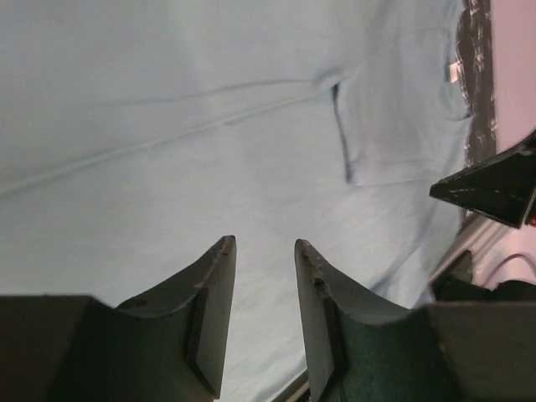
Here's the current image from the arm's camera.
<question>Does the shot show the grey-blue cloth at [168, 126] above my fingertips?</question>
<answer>Yes.</answer>
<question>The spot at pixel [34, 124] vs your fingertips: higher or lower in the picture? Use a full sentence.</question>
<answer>In the picture, the spot at pixel [34, 124] appears higher than the fingertips.</answer>
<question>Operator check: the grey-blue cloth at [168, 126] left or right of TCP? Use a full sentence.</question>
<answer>Measured against the claw, the grey-blue cloth at [168, 126] lies left.</answer>
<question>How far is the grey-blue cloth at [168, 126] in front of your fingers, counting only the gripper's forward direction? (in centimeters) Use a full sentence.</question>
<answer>In the pointing direction, the distance still to close between the jaws and the grey-blue cloth at [168, 126] is 12.4 centimeters.</answer>
